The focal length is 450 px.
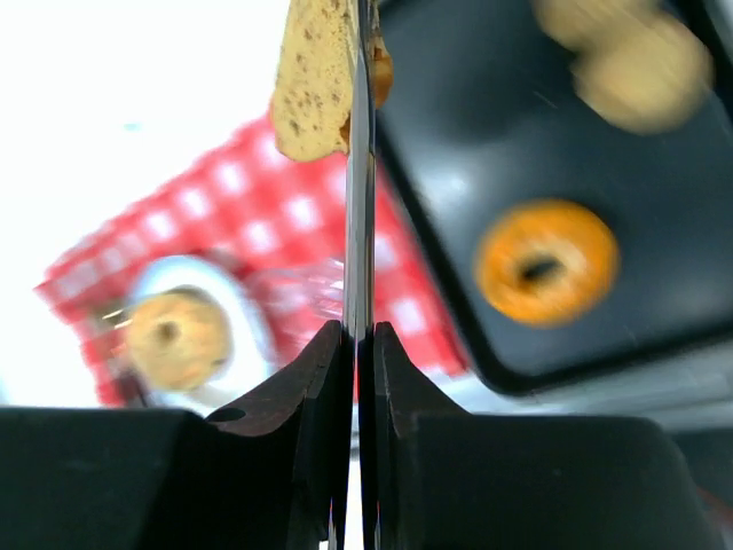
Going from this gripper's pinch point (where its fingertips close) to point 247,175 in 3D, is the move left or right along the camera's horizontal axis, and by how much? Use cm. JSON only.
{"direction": "left", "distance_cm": 12.2}

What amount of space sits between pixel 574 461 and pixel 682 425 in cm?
39.6

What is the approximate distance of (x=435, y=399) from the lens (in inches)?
3.30

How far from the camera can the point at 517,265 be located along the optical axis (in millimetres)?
334

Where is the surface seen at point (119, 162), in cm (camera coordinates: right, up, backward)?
(-30.6, 13.1, -53.1)

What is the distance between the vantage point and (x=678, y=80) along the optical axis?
0.874 feet

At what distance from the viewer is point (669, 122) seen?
0.306 meters

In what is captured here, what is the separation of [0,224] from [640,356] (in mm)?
845

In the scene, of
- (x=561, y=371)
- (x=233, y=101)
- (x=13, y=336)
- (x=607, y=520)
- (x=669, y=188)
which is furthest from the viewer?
(x=13, y=336)

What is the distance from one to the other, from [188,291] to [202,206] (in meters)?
0.093

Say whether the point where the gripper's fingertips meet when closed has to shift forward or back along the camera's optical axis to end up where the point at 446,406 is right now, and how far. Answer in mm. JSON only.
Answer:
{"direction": "back", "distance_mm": 67}

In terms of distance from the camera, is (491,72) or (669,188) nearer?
(669,188)

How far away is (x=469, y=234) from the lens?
375 millimetres

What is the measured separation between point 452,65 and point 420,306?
0.200m

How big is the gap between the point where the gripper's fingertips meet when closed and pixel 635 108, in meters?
0.246

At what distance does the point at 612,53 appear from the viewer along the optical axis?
0.282m

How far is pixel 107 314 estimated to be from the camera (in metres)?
0.590

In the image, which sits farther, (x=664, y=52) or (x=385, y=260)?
(x=385, y=260)

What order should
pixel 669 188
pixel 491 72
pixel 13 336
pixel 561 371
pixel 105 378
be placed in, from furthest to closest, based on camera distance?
pixel 13 336
pixel 105 378
pixel 561 371
pixel 491 72
pixel 669 188

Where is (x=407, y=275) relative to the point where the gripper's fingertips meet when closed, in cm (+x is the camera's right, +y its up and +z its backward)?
(3.3, 1.6, -25.2)

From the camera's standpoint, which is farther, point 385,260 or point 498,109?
point 385,260

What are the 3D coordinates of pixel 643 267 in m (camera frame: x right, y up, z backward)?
(0.196, 0.003, -0.328)

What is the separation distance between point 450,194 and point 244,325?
0.260 metres

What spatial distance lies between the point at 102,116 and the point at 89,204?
0.116m

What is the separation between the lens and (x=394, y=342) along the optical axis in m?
0.120

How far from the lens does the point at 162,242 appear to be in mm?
509

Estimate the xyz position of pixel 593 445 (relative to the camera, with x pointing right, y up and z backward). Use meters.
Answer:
(0.016, -0.013, -0.032)
